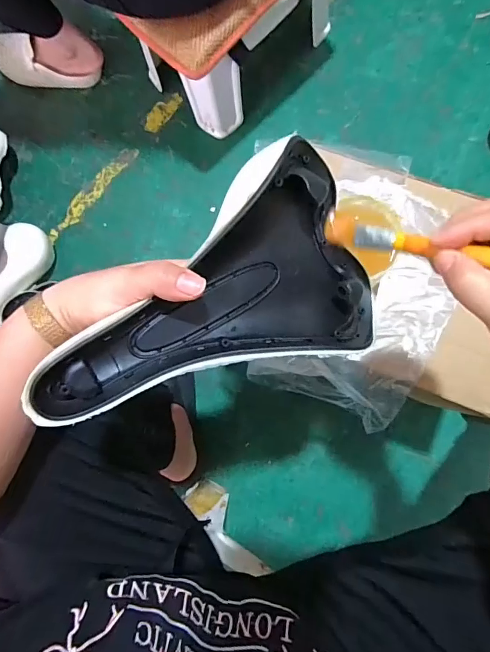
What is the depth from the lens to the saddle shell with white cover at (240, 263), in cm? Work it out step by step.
Edge pixels: (24, 388), (372, 300)
Physical span across the line of sight ≈ 24.4 cm
Span in the image = sqrt((372 - 24)^2 + (388 - 300)^2) = 359 px
Focal length ≈ 410 px
Depth = focal length * physical span / span in the image = 410 * 24.4 / 359 = 27.9 cm
